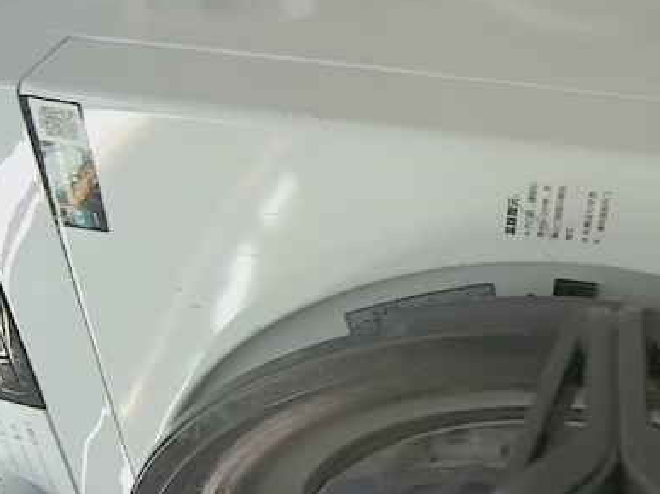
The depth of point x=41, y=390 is 53 cm.
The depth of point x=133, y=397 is 51 cm.
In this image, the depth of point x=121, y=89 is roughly 40 cm.
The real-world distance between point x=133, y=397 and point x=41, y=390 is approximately 5 cm.
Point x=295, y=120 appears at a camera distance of 38 cm.
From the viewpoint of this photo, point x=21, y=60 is 42 cm away.
